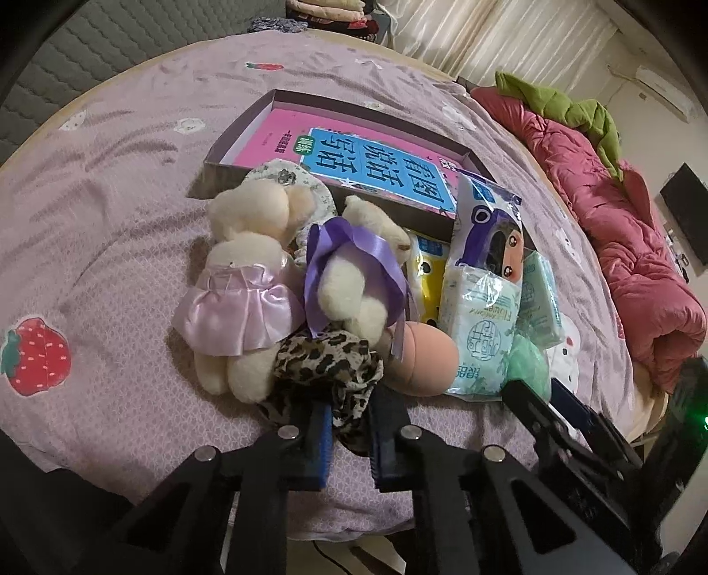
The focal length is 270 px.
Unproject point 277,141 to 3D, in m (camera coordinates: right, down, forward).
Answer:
(-0.076, -0.174, 0.235)

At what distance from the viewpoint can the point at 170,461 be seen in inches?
3.87

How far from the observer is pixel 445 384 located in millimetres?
137

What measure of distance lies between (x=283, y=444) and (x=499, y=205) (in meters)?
0.20

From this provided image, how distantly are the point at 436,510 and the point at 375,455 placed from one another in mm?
27

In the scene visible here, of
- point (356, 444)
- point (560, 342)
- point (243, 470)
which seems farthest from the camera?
point (560, 342)

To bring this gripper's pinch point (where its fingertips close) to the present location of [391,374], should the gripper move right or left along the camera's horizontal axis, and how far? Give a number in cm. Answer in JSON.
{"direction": "right", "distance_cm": 2.0}

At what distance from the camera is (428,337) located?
13.4cm

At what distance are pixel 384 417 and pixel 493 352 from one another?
0.340ft

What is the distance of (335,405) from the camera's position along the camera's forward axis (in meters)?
0.09

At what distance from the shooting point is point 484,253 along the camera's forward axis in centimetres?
17.5

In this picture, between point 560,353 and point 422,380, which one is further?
point 560,353

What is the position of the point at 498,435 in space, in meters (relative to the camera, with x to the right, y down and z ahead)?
(0.105, 0.090, 0.159)

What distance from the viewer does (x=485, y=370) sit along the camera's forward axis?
5.88 inches

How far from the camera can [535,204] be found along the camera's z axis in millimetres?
399

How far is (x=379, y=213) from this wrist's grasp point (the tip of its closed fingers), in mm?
95

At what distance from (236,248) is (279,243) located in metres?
0.02

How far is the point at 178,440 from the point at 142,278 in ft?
0.32

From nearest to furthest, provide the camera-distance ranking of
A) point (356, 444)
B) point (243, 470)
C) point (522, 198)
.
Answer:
point (243, 470) → point (356, 444) → point (522, 198)

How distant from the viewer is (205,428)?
11.3cm

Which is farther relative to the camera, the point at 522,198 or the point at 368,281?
the point at 522,198

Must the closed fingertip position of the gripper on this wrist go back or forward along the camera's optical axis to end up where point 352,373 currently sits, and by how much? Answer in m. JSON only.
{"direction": "back", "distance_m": 0.042}

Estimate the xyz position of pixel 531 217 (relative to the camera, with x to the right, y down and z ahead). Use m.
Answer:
(0.295, -0.150, 0.355)

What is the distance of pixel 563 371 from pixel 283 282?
280 mm

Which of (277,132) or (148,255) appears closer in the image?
(148,255)

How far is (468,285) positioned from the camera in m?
0.15

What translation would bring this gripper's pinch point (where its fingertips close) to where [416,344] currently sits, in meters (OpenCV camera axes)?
(0.033, -0.018, 0.000)
